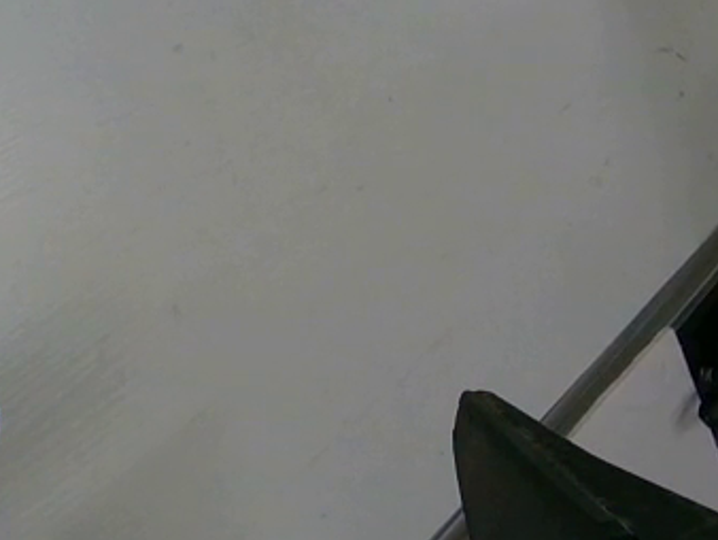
- I want the one farther from the camera, the point at (x=527, y=81) or the point at (x=128, y=473).
- Farther: the point at (x=527, y=81)
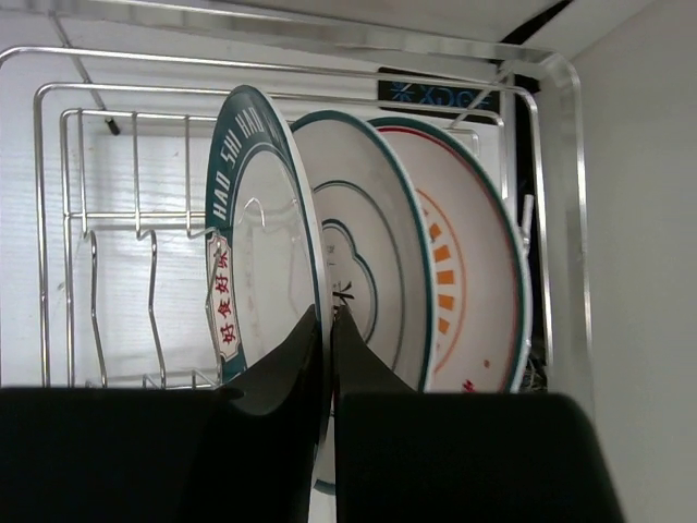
- I want the one farther from the camera, the point at (x=364, y=180) or the rack at (x=65, y=218).
- Farther: the rack at (x=65, y=218)
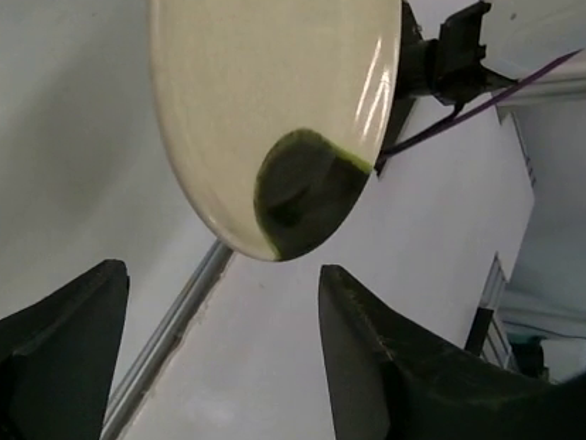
- I want the one farther from the camera, the plate at (x=265, y=50) or the point at (x=391, y=26).
- Farther: the point at (x=391, y=26)
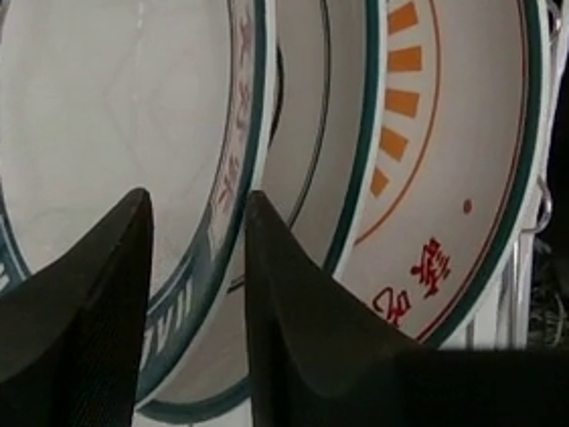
- I want the one farther from the camera, the point at (x=21, y=389) or the teal-rimmed plate at (x=322, y=29).
- Farther: the teal-rimmed plate at (x=322, y=29)
